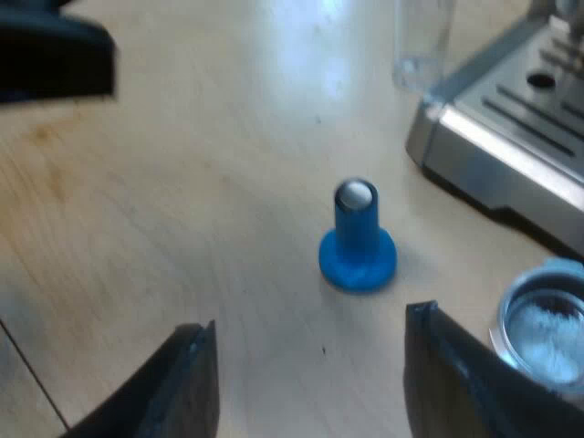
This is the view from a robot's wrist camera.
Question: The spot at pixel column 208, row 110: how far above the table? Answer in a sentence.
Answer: Measured up from the table, the spot at pixel column 208, row 110 is at 0.0 cm.

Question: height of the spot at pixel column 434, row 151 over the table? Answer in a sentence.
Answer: Measured up from the table, the spot at pixel column 434, row 151 is at 3.3 cm.

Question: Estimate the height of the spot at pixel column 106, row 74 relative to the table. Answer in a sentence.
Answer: The spot at pixel column 106, row 74 is 20.5 cm above the table.

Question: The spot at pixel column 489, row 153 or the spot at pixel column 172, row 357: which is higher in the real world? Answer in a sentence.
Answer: The one that's higher is the spot at pixel column 172, row 357.

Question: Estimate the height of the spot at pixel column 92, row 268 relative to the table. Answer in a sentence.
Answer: Relative to the table, the height of the spot at pixel column 92, row 268 is 0.0 cm.

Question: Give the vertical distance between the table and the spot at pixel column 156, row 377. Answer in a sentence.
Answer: Relative to the table, the height of the spot at pixel column 156, row 377 is 22.9 cm.

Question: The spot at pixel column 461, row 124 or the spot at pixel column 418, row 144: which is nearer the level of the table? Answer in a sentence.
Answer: Of the spot at pixel column 461, row 124 and the spot at pixel column 418, row 144, the spot at pixel column 418, row 144 is lower.

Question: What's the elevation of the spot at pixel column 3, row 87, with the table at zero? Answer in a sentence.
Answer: Relative to the table, the height of the spot at pixel column 3, row 87 is 20.6 cm.

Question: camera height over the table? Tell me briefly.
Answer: The camera is 31.7 cm above the table.

